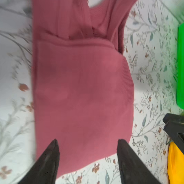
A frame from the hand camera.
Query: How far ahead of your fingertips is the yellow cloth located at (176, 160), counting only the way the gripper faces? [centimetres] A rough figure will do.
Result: 15 centimetres
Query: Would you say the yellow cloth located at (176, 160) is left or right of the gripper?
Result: right
